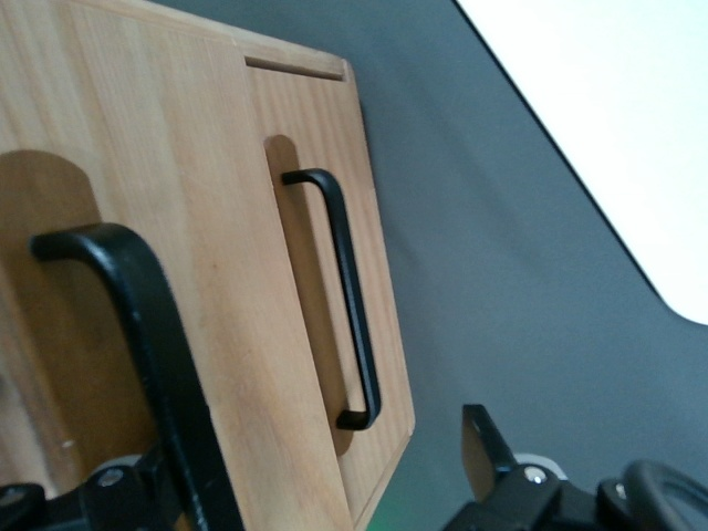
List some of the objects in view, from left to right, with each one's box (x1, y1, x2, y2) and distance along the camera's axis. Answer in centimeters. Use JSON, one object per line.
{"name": "wooden cabinet", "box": [0, 0, 414, 531], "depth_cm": 16.7}
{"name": "white board", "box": [458, 0, 708, 324], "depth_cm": 26.8}

